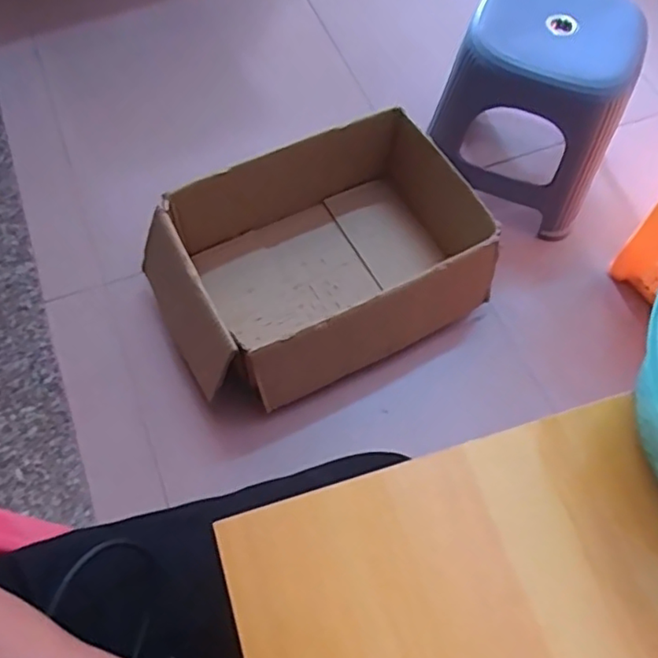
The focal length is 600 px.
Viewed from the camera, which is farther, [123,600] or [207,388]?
[207,388]

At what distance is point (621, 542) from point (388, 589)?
0.154 meters

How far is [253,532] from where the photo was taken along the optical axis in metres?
0.367

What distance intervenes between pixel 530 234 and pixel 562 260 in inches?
2.93

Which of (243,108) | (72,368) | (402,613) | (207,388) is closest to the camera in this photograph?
(402,613)

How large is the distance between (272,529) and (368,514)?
0.197ft

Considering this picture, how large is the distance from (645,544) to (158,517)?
0.354m

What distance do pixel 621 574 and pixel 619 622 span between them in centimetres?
2.9

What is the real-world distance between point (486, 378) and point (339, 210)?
1.289 feet

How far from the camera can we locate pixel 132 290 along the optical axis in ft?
3.273

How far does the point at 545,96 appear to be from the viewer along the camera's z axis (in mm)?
900

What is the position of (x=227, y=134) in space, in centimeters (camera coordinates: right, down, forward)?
(-30.0, -57.8, 178.1)

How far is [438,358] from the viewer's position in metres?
0.968

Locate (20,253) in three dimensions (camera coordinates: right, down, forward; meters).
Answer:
(-0.533, -0.130, 1.038)

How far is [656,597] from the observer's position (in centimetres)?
36.9

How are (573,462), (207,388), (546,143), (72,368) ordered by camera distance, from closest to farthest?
(573,462) < (207,388) < (72,368) < (546,143)

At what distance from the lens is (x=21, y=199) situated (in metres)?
1.077

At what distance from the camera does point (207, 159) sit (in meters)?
1.769

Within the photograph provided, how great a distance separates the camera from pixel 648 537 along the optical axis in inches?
15.17

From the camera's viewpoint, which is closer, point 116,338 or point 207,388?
point 207,388

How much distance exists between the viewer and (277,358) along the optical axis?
0.808 meters

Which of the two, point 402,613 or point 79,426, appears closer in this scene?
point 402,613

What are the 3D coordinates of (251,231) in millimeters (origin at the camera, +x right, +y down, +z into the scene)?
(-135, -169, 1044)
